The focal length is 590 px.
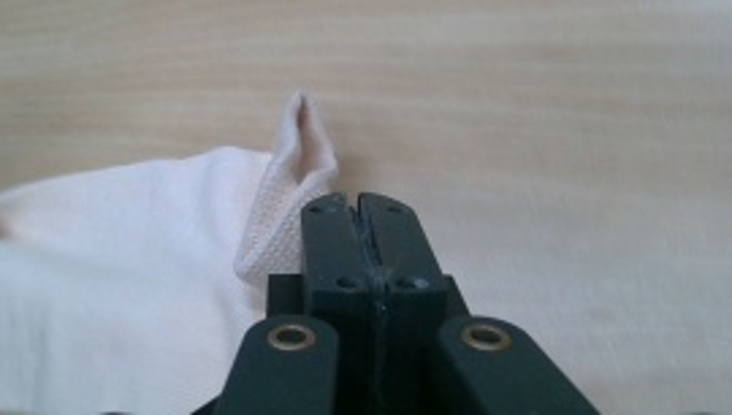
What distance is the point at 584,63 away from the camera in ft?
0.48

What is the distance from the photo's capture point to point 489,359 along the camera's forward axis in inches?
2.70

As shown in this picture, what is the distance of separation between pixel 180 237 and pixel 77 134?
8.0cm

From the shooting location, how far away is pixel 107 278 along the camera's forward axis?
16.3 cm

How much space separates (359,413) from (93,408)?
0.09 meters

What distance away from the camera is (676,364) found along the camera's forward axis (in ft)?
0.36

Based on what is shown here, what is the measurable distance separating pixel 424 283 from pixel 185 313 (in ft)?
0.28

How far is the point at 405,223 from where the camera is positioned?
0.09m

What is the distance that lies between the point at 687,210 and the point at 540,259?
0.03 m

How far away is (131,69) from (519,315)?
16.7 centimetres

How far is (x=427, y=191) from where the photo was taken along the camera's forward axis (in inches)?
5.71

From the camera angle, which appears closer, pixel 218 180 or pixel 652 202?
pixel 652 202

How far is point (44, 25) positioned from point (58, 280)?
149mm

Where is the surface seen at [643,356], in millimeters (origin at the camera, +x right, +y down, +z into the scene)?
(50, 27, 113)

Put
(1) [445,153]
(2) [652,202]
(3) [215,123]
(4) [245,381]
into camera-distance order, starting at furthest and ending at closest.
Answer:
(3) [215,123] → (1) [445,153] → (2) [652,202] → (4) [245,381]

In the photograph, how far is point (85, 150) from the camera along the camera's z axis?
0.20 m

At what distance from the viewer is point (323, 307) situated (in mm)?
75

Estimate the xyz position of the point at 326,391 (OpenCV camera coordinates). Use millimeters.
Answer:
(-4, 19, 60)

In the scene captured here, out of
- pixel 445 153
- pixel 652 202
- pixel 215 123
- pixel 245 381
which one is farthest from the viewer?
pixel 215 123

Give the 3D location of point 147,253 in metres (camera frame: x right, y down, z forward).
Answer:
(-0.062, 0.013, 0.163)

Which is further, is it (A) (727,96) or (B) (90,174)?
(B) (90,174)

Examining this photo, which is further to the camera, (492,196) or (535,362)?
(492,196)

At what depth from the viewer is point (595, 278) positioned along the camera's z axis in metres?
0.12
